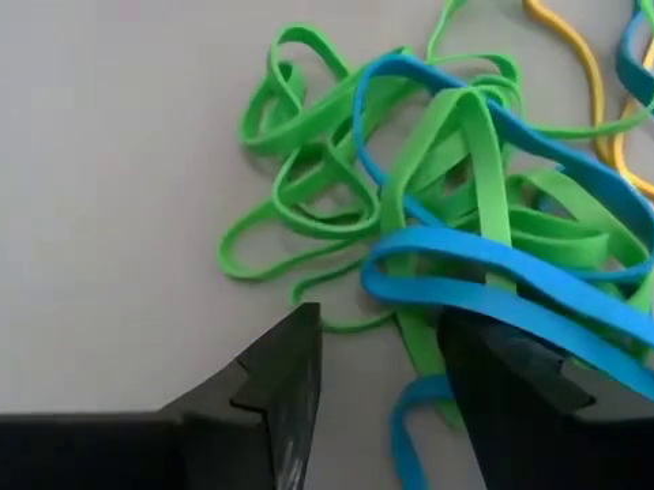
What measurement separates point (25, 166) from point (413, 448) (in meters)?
0.144

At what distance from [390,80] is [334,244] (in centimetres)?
4.4

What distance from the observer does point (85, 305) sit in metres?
0.126

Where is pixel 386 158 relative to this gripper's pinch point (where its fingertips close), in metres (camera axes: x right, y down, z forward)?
(0.001, -0.041, 0.005)

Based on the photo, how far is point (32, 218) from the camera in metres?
0.138

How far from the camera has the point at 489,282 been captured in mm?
86

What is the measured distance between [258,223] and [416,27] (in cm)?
7.3

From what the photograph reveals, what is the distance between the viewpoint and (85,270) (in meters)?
0.130

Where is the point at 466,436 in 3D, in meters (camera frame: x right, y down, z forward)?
(0.031, 0.043, 0.098)

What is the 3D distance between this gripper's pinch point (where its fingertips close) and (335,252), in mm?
22

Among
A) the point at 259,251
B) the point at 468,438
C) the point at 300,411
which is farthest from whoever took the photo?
the point at 259,251

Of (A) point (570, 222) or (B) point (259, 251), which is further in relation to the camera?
(B) point (259, 251)

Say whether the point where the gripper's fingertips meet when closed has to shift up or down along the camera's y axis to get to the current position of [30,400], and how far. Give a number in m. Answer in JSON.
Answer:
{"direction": "down", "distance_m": 0.023}

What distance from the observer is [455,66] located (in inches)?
4.74

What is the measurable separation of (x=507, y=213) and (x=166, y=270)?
0.090m

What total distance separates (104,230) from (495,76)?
4.63 inches

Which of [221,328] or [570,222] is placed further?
[221,328]

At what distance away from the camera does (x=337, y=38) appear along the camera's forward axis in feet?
0.435

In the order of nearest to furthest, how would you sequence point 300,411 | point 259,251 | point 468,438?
point 300,411, point 468,438, point 259,251

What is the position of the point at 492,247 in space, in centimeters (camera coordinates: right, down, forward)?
(3.1, 0.0, 8.2)

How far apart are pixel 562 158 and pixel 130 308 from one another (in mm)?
116

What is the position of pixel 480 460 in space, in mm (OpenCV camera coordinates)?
(30, 42, 83)

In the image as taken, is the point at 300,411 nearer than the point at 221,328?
Yes

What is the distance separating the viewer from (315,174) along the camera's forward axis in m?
0.113

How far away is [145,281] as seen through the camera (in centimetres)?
12.5

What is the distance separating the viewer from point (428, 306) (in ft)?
0.318

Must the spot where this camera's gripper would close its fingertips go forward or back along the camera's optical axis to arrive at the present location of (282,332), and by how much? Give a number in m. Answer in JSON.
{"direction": "back", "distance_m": 0.024}
